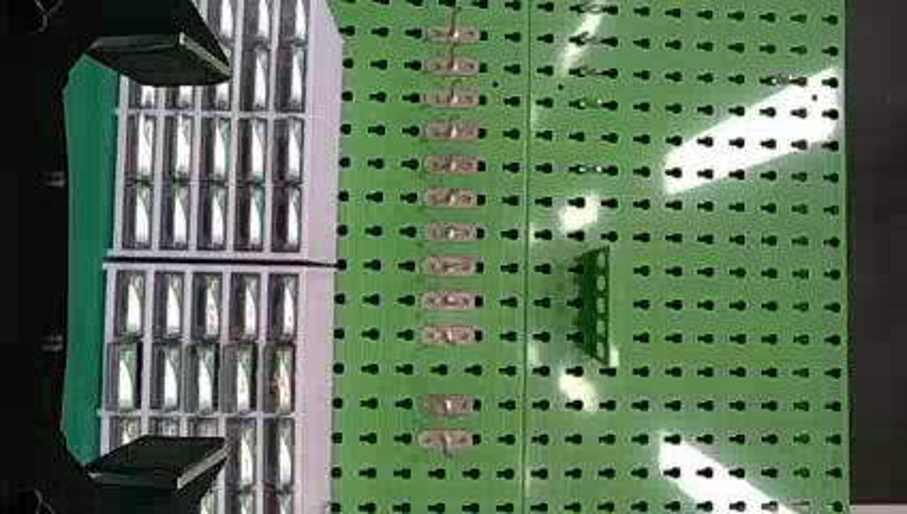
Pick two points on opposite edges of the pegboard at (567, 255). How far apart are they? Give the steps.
Real span ~ 75.2 cm
Edge pixels: (342, 257), (842, 254)
Span in the image = sqrt((842 - 342)**2 + (257 - 254)**2) = 500 px
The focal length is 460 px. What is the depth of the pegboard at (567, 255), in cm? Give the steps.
Depth = focal length * real span / span in the image = 460 * 75.2 / 500 = 69.2 cm
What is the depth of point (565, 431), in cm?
66.9
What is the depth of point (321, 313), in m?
0.595
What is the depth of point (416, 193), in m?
0.677
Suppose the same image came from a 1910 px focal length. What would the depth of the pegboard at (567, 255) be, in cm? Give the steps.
Depth = focal length * real span / span in the image = 1910 * 75.2 / 500 = 287.3 cm
